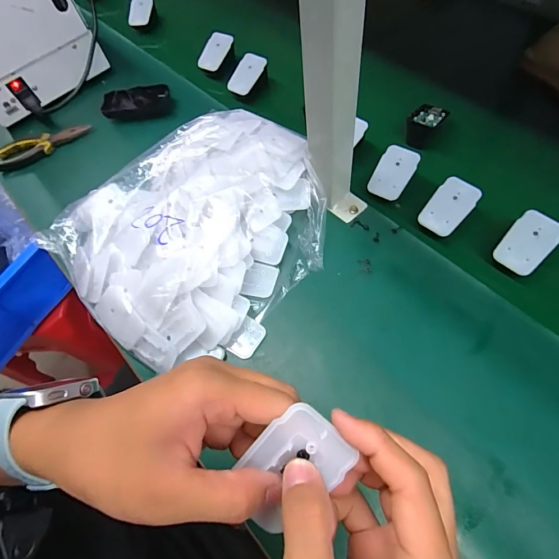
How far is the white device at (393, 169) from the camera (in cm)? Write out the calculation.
Opposite edges: (406, 148), (380, 198)
True size ≈ 7.1 cm
Size in pixels = sqrt((406 - 380)^2 + (198 - 148)^2) = 56 px
Focal length ≈ 370 px
Distance from the camera = focal length * true size / size in pixels = 370 * 7.1 / 56 = 46.9 cm
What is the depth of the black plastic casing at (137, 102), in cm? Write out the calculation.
Opposite edges: (101, 110), (172, 98)
True size ≈ 11.9 cm
Size in pixels = sqrt((172 - 101)^2 + (110 - 98)^2) = 72 px
Distance from the camera = focal length * true size / size in pixels = 370 * 11.9 / 72 = 61.2 cm
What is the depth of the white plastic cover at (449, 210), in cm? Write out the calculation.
Opposite edges: (467, 182), (431, 232)
True size ≈ 7.2 cm
Size in pixels = sqrt((467 - 431)^2 + (232 - 182)^2) = 62 px
Distance from the camera = focal length * true size / size in pixels = 370 * 7.2 / 62 = 43.0 cm
